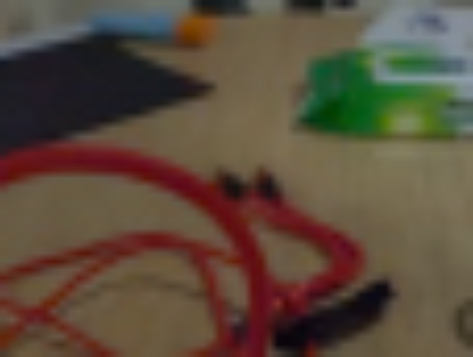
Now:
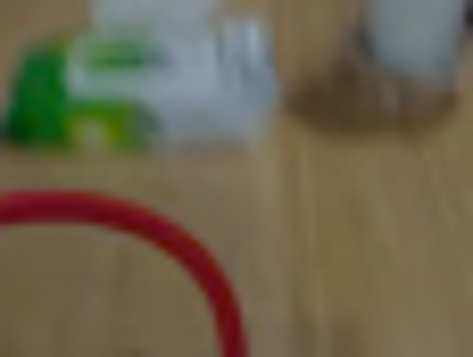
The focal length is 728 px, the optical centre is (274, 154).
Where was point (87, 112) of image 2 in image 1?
[401, 98]
